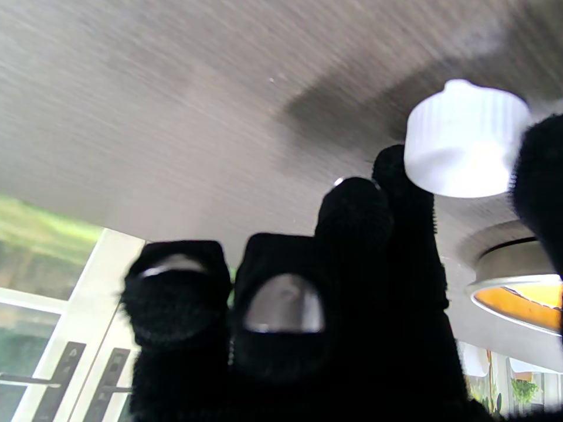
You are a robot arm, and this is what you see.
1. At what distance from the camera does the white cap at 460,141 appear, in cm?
7.3
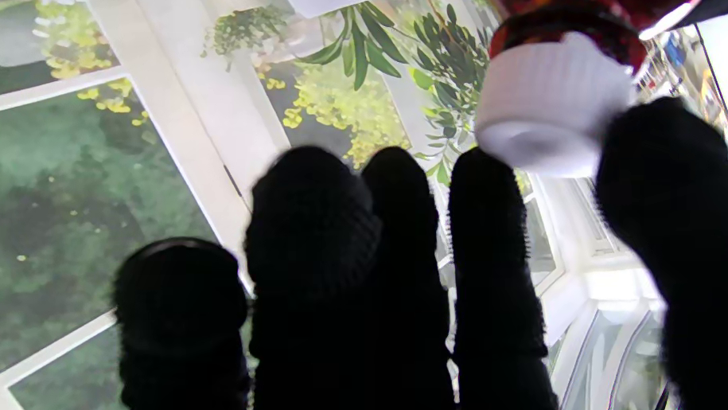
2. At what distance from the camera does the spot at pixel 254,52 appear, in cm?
52.7
